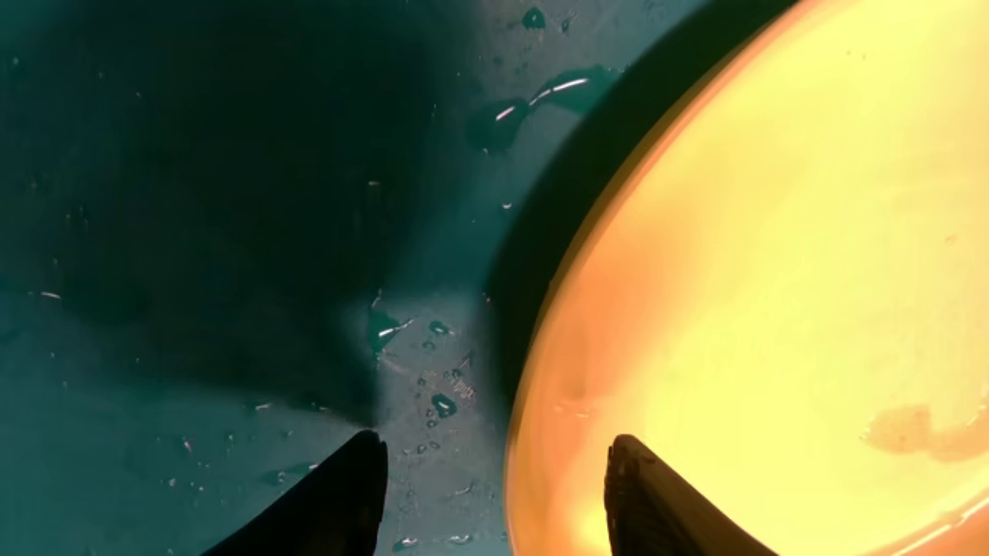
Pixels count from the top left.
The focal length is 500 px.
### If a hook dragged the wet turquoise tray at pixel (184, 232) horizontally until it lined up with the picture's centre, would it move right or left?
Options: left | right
right

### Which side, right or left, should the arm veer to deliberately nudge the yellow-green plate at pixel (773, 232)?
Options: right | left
right

